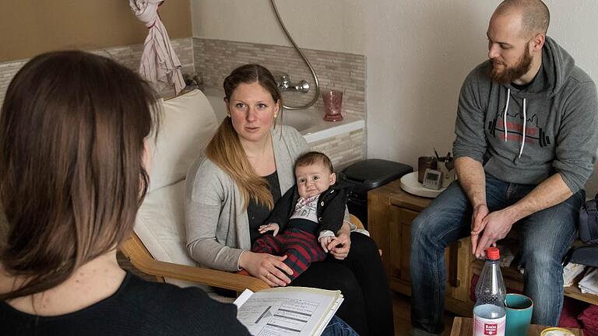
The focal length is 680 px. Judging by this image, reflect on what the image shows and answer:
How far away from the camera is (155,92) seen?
1.07m

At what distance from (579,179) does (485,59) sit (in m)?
0.70

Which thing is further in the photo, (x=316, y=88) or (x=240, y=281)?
(x=316, y=88)

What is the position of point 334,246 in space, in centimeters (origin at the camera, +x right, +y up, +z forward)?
(11, -25, 217)

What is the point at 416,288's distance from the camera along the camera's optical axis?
2.49 meters

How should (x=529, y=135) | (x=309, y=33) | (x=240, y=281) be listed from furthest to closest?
(x=309, y=33), (x=529, y=135), (x=240, y=281)

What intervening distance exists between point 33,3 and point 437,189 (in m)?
2.15

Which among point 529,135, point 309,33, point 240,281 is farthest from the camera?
point 309,33

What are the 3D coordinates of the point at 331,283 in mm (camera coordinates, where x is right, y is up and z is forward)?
(97, -347, 2047)

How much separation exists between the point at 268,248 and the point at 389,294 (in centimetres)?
44

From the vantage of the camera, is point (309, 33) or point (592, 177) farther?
point (309, 33)

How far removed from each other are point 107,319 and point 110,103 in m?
0.31

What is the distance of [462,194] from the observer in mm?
2486

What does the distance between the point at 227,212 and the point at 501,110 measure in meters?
1.02

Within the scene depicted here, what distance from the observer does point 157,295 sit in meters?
1.03

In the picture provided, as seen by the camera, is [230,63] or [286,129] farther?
[230,63]

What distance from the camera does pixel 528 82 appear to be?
2.32 m

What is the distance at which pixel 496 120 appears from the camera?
2426 millimetres

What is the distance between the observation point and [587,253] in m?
2.17

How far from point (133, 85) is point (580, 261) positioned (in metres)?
1.70

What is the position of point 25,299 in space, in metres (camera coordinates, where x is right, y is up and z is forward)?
(-0.41, -0.20, 1.02)

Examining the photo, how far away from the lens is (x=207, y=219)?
2146 millimetres

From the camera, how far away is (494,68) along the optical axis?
2318 millimetres
